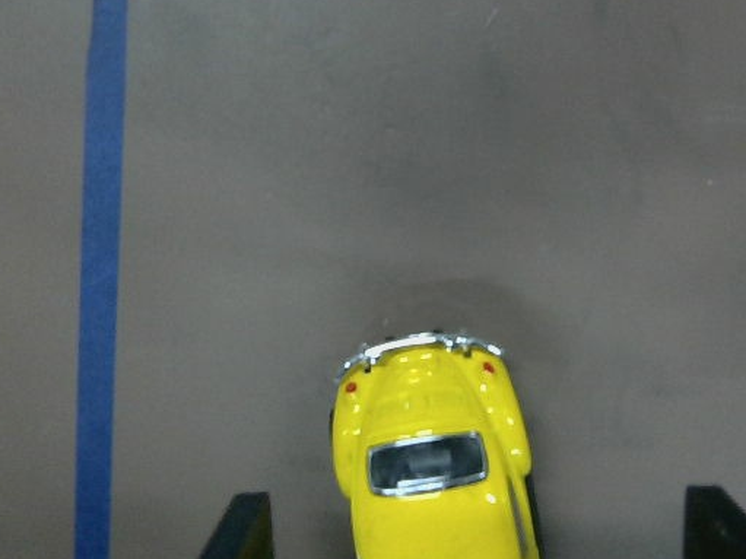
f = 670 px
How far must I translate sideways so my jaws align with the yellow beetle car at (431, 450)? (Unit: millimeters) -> Approximately 10 mm to the left.
